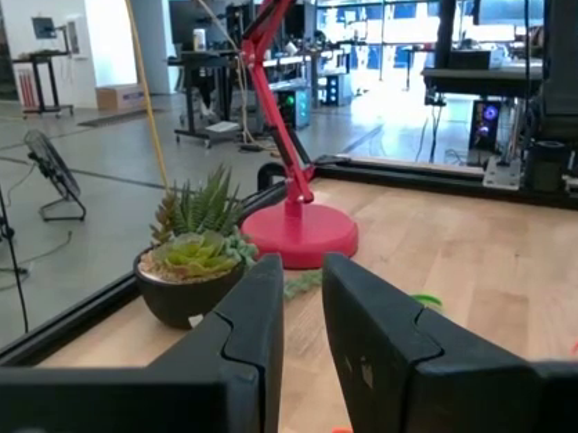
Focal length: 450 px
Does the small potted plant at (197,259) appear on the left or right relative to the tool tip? The answer is left.
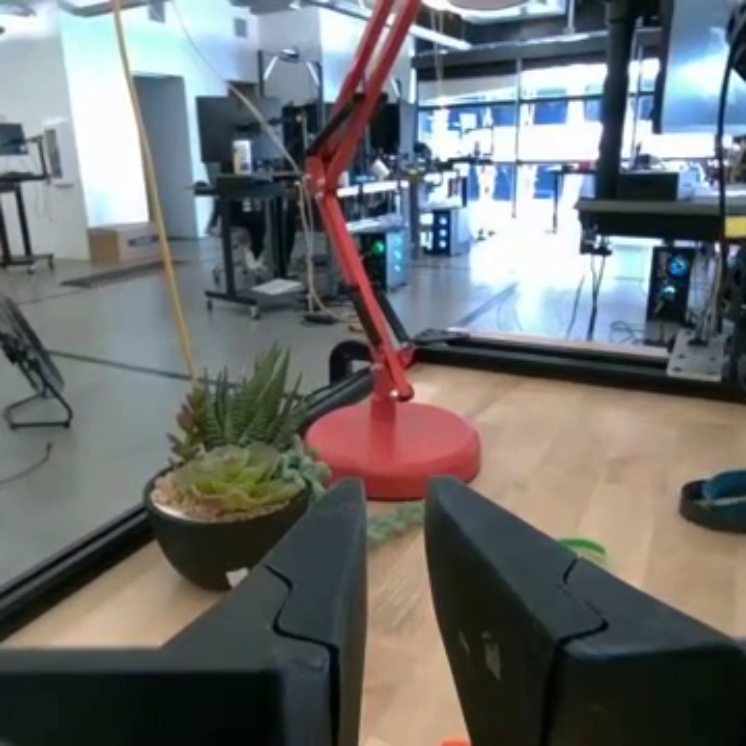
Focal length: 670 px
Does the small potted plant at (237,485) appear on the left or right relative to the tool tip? The answer is left.
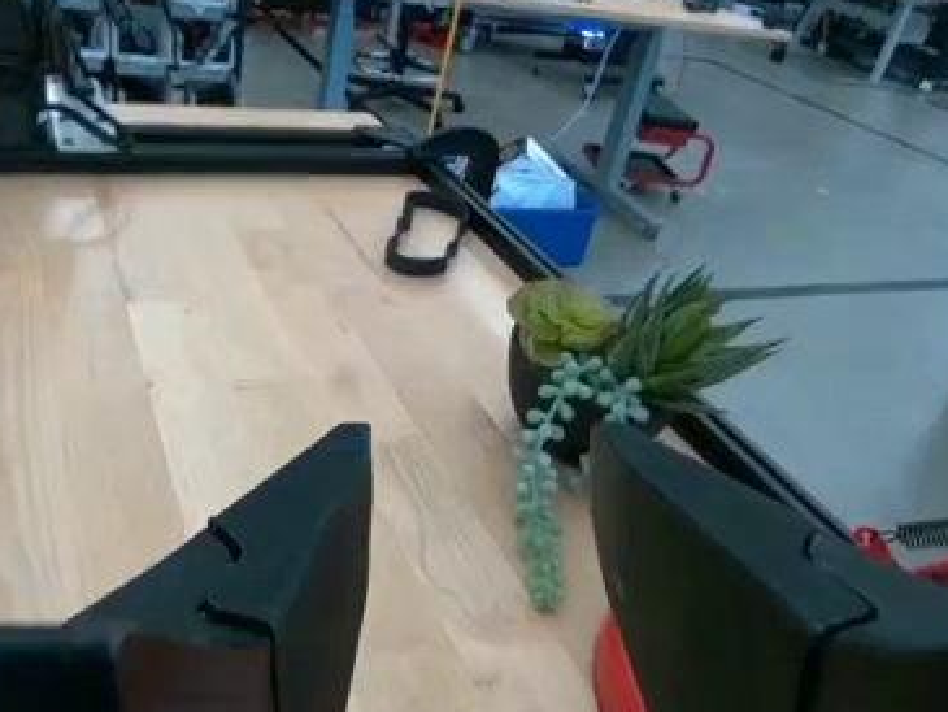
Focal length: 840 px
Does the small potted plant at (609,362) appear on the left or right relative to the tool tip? The answer is right.
